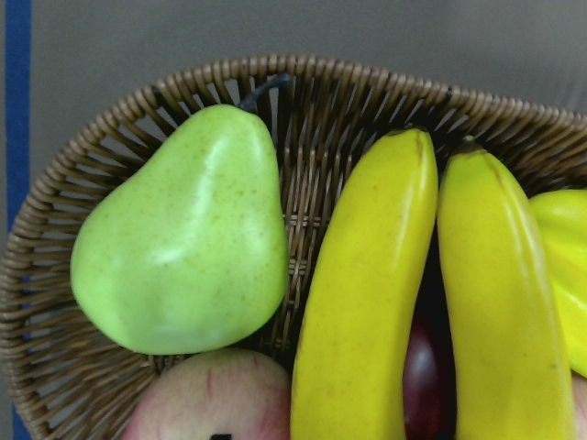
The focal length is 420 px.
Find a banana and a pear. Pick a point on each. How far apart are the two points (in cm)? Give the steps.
Banana: at (373, 249), depth: about 13.2 cm
Pear: at (180, 258), depth: about 13.1 cm
Difference across the image: about 6.0 cm
Depth difference = 13.2 - 13.1 = 0.1 cm
Straight-line distance = sqrt(difference across the image^2 + depth difference^2) = sqrt(6.0^2 + 0.1^2) = 6.0 cm
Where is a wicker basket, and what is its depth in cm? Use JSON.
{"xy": [76, 384], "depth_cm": 18.9}
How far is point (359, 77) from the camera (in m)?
0.15
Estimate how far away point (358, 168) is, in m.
0.15
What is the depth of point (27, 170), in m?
0.19
